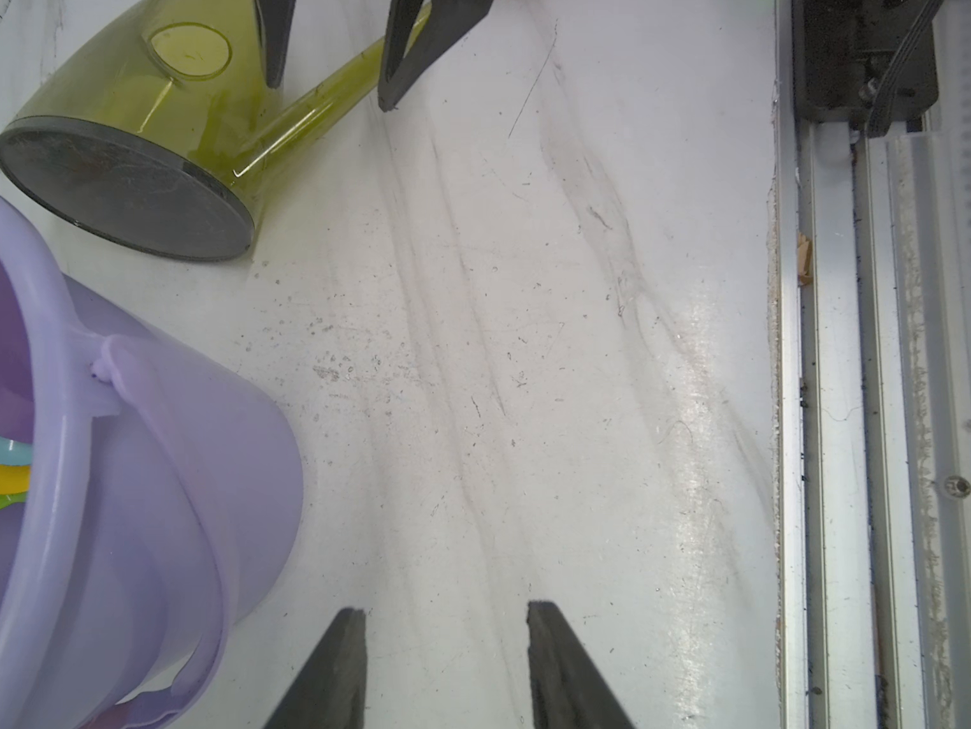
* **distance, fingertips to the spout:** 27.1 cm
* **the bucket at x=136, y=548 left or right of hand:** left
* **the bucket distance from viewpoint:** 13.0 cm
